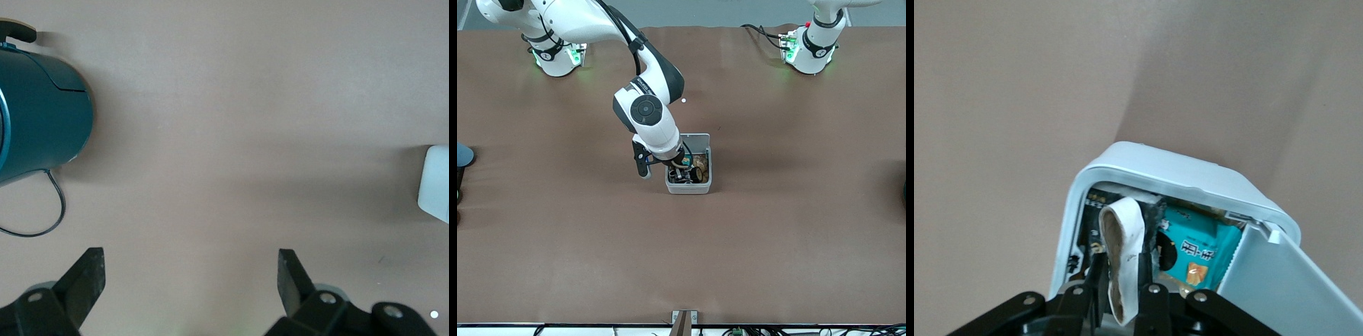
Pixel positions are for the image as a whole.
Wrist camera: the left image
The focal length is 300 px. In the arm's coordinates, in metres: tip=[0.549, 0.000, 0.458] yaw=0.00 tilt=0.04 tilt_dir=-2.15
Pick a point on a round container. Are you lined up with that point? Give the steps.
Round container: at (20, 115)
Where the gripper would land: (210, 158)
Error right in the image ~ -0.247 m
Error up in the image ~ 0.092 m
Image right, in the arm's axes = (cos(yaw), sin(yaw)) = (cos(0.00), sin(0.00)) = (1.000, 0.000)
Image up, in the arm's axes = (-sin(yaw), cos(yaw)) = (0.000, 1.000)
Move = error right * image right + error up * image up = -0.247 * (1.000, 0.000) + 0.092 * (0.000, 1.000) = (-0.247, 0.092) m
Goal = tip + move = (0.549, 0.000) + (-0.247, 0.092) = (0.302, 0.092) m
Length of the move = sqrt((-0.247)**2 + 0.092**2) = 0.264 m
Lined up (within 0.02 m)? 0.264 >= 0.02, so no
